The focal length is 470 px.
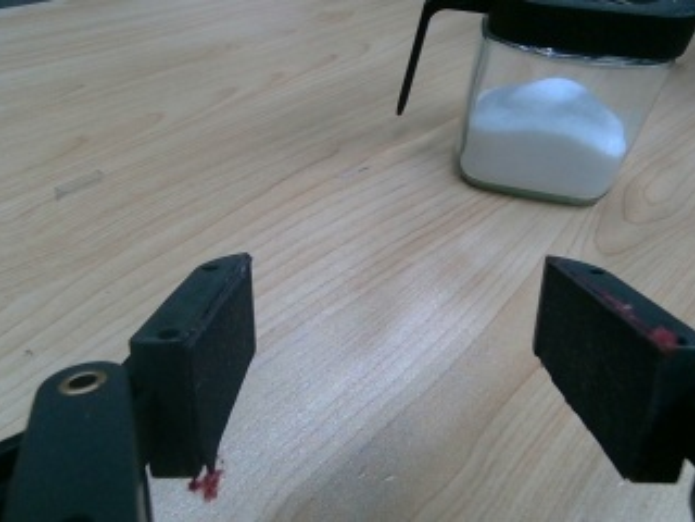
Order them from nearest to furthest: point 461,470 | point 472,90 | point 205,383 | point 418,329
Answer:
1. point 205,383
2. point 461,470
3. point 418,329
4. point 472,90

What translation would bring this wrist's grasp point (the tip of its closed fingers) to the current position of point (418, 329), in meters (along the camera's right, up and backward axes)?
(0.014, -0.016, -0.048)

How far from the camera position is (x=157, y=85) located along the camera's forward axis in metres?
0.29

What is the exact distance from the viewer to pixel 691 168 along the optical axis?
9.53 inches

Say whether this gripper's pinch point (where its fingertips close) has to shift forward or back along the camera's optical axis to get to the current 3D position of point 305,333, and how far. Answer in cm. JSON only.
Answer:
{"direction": "forward", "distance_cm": 4.5}

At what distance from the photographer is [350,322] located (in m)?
0.16

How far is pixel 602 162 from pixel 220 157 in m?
0.17

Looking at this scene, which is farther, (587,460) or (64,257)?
(64,257)

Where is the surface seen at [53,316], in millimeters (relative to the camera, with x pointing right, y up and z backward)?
(-100, -19, -160)

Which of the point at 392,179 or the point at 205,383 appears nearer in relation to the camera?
the point at 205,383

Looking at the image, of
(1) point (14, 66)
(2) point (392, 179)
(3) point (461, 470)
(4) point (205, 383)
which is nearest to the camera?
(4) point (205, 383)

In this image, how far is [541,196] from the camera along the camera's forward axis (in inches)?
8.45

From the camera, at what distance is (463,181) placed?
226mm

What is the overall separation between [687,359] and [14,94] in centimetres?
33.7

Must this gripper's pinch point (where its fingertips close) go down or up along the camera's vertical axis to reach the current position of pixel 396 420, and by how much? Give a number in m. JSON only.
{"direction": "down", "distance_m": 0.039}

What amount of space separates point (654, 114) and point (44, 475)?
34.1 centimetres

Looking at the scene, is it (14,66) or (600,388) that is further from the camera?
(14,66)

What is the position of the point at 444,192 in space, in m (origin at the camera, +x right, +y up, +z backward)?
(0.045, 0.032, -0.219)

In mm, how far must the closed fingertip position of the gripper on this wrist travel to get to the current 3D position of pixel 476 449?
55

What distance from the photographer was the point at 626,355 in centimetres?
7.2

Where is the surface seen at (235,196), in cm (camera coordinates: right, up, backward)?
(-5.0, 2.9, -21.2)

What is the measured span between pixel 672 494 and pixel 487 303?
75 millimetres

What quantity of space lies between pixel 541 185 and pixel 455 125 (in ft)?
0.25

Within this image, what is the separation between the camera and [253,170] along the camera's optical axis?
0.23 metres

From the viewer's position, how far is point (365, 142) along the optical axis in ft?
0.82

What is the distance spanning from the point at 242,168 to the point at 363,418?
139mm

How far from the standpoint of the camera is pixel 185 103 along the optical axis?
0.899ft
